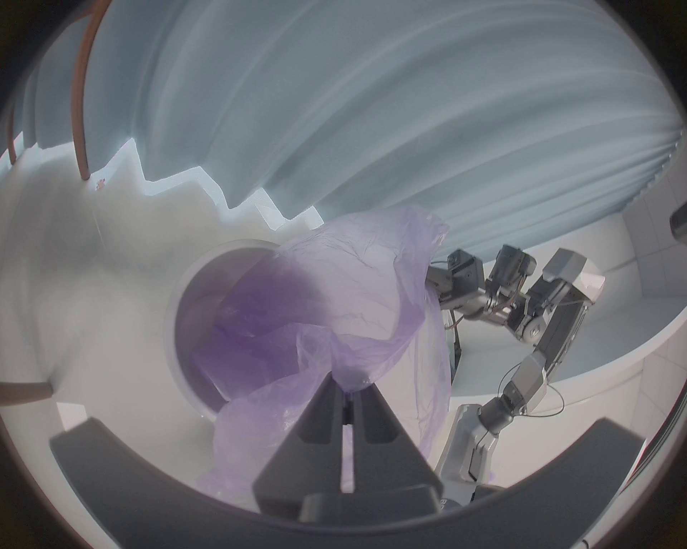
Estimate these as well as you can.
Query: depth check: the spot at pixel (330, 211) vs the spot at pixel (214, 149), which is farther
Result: The spot at pixel (330, 211)
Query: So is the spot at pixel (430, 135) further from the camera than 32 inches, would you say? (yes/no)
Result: No
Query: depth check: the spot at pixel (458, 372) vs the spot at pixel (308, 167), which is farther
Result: The spot at pixel (458, 372)
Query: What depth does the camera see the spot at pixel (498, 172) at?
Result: 18.3 inches
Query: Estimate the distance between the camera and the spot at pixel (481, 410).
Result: 12.3 inches
